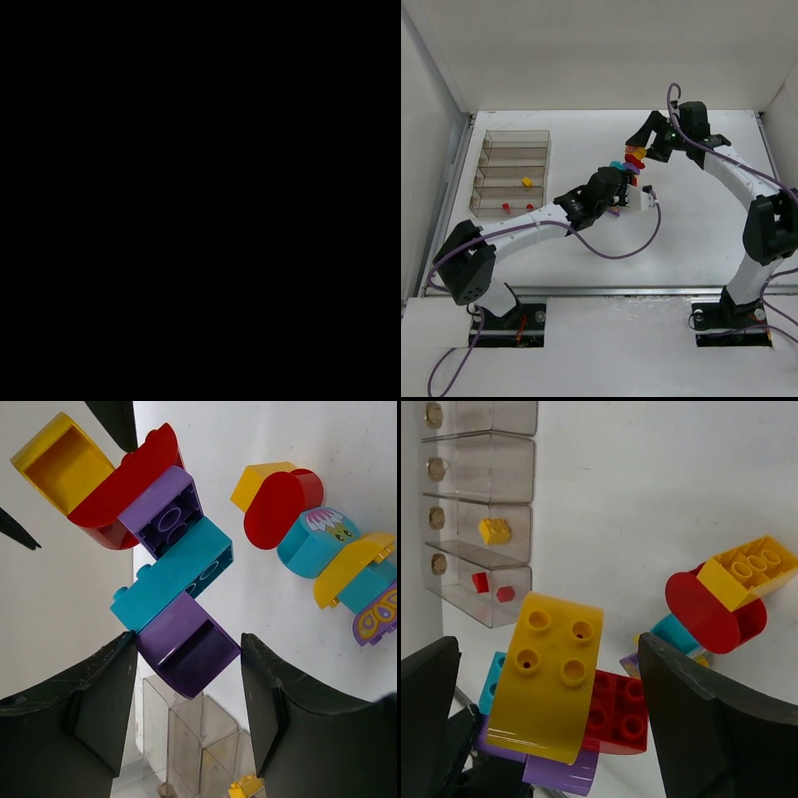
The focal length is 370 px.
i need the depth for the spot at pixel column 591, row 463 roughly 37.6 cm
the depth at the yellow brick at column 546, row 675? roughly 12.6 cm
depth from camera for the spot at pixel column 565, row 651 roughly 13.1 cm
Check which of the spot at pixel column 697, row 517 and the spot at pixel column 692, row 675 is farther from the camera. the spot at pixel column 697, row 517
